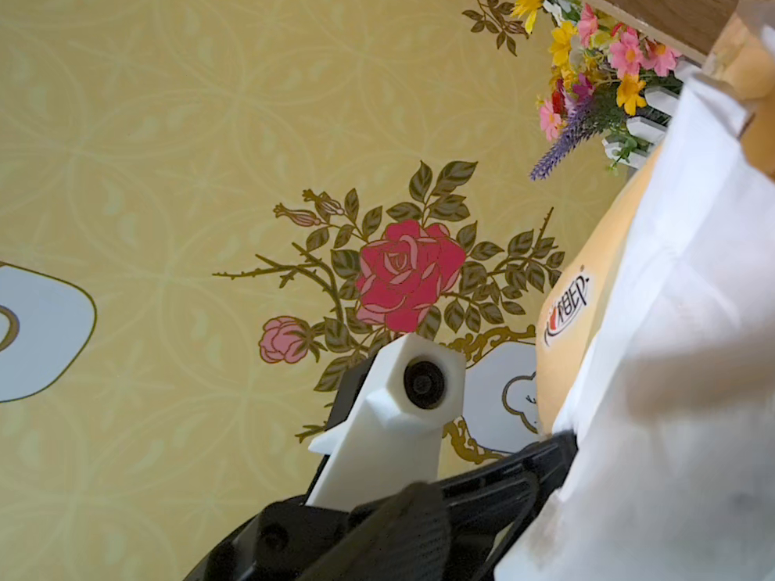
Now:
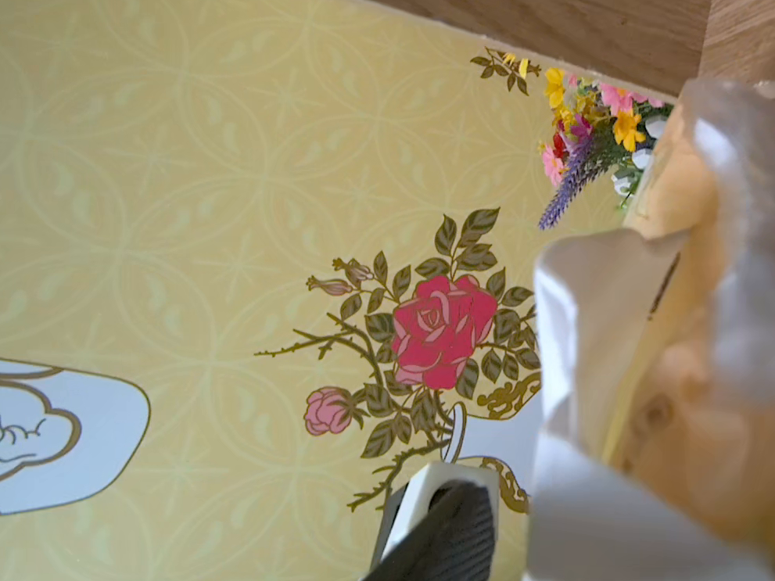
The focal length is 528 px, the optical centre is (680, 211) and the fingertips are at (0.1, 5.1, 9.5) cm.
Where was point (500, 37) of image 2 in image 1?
out of view
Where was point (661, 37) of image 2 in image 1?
[701, 1]
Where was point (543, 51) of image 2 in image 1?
out of view
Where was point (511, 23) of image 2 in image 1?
out of view
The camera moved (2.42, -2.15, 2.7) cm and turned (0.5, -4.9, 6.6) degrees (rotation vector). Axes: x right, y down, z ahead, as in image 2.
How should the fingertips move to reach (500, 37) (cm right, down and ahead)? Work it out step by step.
Match in image 1: out of view, so can't triangulate
Depth by eye ≈ 16.5 cm
Right of the camera ≈ -5.7 cm
Down from the camera ≈ -5.1 cm
Offset = (right, down, depth) - fingertips = (-5.7, -5.1, 16.5) - (0.1, 5.1, 9.5) = (-5.8, -10.2, 7.0) cm
Between the fingers? no
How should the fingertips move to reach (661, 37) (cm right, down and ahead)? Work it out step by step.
Match in image 1: (701, 1)
Lens distortion: small
With the camera's turn undone = (701, 1) rotated by (-0.5, 4.9, -6.6) degrees = (722, 2)
Shift in x = 722 - 661 = 61 px
Pixels from centre = 722 - 680 = 42 px
Depth = (focal length · move right - pixels from centre · move ahead) / shift = (528 · 2.42 - 42 · 2.7) / 61 = (1277.76 - 113.4) / 61 = 1164.36 / 61 = 19.1 cm
Right of the camera ≈ -0.7 cm
Down from the camera ≈ -5.9 cm
Offset = (right, down, depth) - fingertips = (-0.7, -5.9, 19.1) - (0.1, 5.1, 9.5) = (-0.8, -11.0, 9.6) cm
Between the fingers? no
